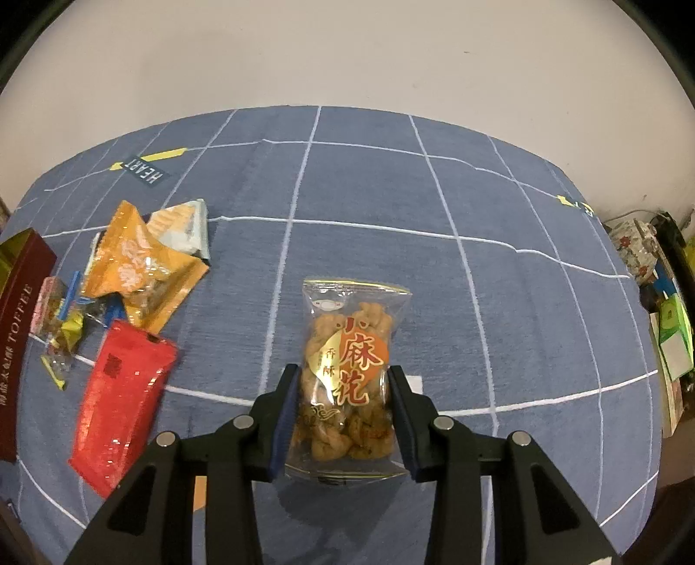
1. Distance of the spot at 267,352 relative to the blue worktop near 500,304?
Close to 15.2 centimetres.
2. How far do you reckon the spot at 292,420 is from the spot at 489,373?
Around 11.5 centimetres.
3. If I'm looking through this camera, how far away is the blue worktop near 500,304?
About 16.1 centimetres.
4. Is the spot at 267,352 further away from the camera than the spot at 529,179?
No
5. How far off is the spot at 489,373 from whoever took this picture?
It's 13.7 centimetres away.
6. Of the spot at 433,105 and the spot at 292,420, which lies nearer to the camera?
The spot at 292,420 is the nearer one.
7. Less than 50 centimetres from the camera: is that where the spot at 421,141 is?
Yes
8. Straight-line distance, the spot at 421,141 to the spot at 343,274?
~22.0 centimetres
